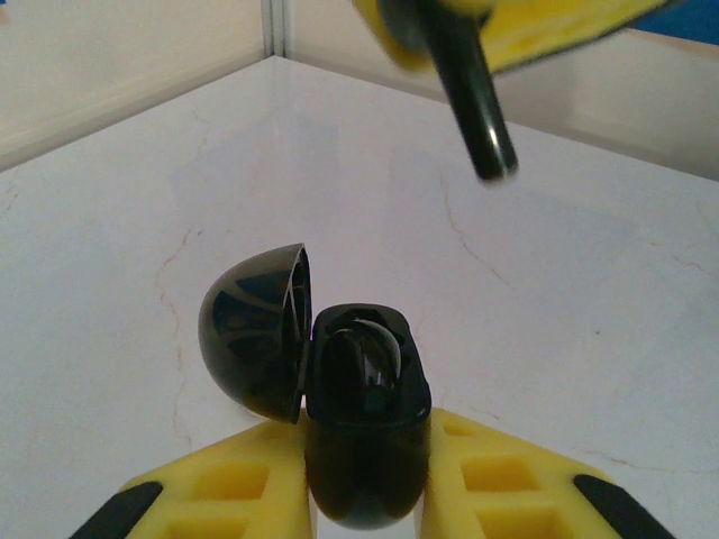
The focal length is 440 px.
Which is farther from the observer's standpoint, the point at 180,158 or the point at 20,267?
the point at 180,158

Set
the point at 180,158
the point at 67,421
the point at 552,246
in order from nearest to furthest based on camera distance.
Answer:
1. the point at 67,421
2. the point at 552,246
3. the point at 180,158

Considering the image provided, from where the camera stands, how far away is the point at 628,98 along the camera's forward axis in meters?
0.574

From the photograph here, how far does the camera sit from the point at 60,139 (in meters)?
0.504

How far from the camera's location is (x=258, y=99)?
600mm

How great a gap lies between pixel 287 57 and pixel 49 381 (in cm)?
66.3

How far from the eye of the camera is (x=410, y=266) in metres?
0.378

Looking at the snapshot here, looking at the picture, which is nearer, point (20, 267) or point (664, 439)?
point (664, 439)

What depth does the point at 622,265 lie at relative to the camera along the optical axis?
39.9 cm

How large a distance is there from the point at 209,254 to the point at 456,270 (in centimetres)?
21.0

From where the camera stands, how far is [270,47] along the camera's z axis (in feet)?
2.475

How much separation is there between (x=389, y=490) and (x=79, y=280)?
0.355 meters

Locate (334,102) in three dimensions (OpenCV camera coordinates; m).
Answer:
(-0.036, -0.230, 0.609)

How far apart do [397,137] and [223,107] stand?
0.232 m

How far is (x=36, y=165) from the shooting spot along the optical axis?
1.468 ft

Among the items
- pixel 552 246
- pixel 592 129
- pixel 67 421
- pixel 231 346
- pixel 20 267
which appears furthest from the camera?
pixel 592 129

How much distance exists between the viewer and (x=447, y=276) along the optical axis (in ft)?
1.220

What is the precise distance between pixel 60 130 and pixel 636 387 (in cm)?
62.0

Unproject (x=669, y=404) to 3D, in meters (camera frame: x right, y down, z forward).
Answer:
(0.209, 0.092, 0.296)

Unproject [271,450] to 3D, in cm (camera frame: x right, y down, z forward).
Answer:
(-1.4, 2.9, 7.0)

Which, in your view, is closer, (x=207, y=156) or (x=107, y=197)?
(x=107, y=197)

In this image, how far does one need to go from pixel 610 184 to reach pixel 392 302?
1.076 feet

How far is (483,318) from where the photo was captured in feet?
1.118
